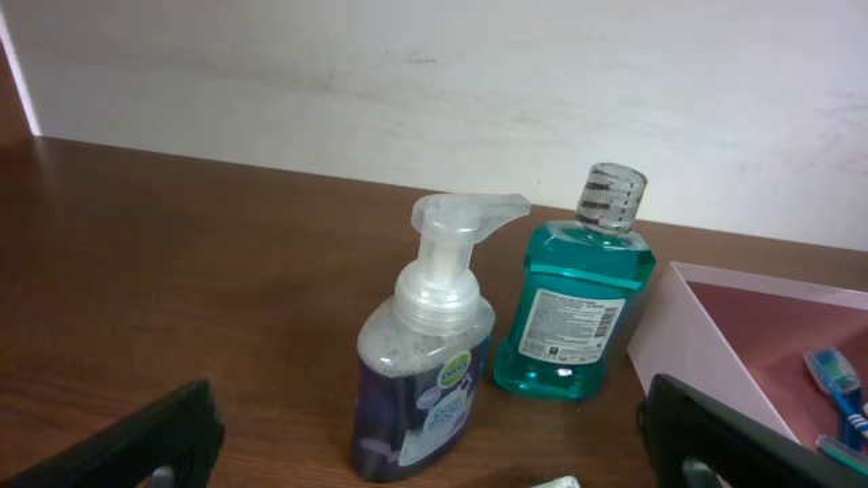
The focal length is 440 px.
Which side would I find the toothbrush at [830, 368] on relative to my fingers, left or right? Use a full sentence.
To bring the tool in line with the toothbrush at [830, 368], nudge it right.
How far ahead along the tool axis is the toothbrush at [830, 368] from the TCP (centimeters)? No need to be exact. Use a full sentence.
The remaining forward travel before the fingers are even with the toothbrush at [830, 368] is 20cm.
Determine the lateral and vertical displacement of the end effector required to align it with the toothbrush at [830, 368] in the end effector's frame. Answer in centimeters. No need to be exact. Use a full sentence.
The sideways and vertical offset from the gripper's axis to the toothbrush at [830, 368] is 32cm right and 17cm down.
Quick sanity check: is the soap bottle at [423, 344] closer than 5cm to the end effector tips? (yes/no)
No.
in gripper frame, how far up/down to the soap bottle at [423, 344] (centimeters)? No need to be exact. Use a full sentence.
The up/down move of the end effector in its own frame that lines it up with the soap bottle at [423, 344] is 6cm down.
